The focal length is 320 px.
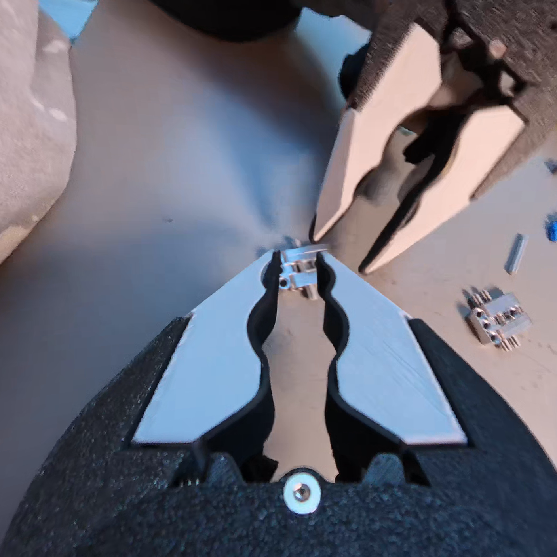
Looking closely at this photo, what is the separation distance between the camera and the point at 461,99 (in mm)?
161

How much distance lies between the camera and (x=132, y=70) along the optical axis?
0.769 feet

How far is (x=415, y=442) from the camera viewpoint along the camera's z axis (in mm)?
60

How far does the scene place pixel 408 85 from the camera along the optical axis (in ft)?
0.46

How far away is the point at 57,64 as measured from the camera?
0.21m

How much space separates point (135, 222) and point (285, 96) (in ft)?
0.49

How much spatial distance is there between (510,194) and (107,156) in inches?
11.50

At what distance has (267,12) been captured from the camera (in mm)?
262

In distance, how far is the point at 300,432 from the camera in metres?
0.16

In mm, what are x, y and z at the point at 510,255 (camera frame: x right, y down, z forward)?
(170, -16, 221)

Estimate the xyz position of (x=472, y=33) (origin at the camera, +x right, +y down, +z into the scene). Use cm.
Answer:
(8.2, -10.3, 13.2)

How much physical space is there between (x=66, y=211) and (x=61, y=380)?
91mm

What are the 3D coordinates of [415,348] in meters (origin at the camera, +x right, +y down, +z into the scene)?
(0.037, 0.019, 0.082)

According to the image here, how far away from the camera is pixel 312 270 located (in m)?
0.18

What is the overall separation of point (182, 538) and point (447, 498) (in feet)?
0.14

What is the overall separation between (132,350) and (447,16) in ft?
0.68

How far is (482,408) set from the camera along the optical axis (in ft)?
0.22

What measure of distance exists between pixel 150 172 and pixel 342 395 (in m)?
0.18
